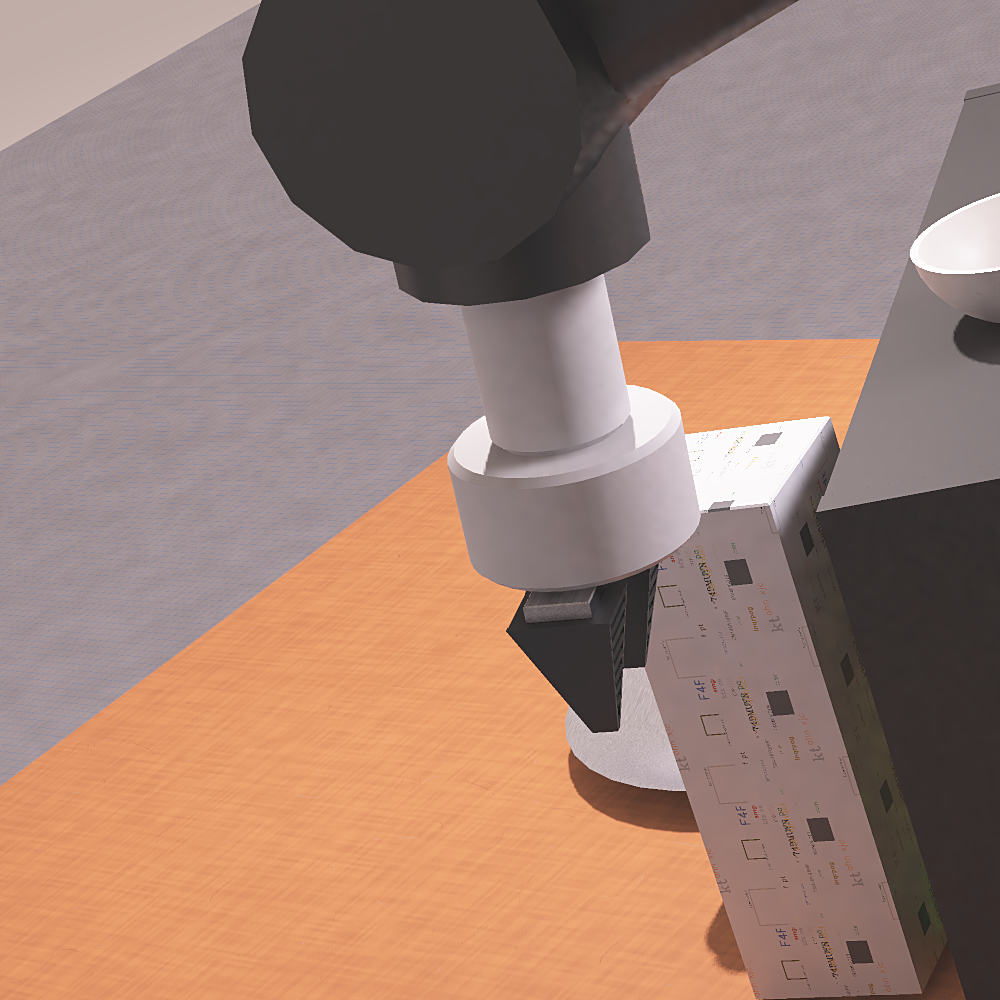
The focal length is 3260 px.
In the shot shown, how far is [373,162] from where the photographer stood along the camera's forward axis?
937 mm

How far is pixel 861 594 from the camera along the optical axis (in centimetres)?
111.3

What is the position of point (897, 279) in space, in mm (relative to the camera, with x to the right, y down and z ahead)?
(502, -278, 4118)

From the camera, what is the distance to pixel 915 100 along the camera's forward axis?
15.672ft

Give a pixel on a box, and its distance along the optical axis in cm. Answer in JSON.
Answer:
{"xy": [786, 730], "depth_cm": 117.9}

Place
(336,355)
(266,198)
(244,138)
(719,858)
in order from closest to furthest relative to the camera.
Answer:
(719,858) → (336,355) → (266,198) → (244,138)

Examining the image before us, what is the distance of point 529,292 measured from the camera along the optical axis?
3.152 ft

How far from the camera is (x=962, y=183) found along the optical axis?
1.366 m

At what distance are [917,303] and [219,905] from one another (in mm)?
438

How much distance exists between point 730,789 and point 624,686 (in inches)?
12.05

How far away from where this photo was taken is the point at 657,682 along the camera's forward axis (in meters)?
1.192

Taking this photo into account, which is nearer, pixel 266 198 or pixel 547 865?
pixel 547 865

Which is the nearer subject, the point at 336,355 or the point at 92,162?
the point at 336,355

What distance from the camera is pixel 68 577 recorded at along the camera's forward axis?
408.2 cm

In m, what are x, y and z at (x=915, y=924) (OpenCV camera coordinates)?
(0.154, 0.158, 1.213)

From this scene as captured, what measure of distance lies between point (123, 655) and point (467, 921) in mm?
2450

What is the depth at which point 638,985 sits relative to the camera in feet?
4.222

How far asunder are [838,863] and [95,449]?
11.099 ft
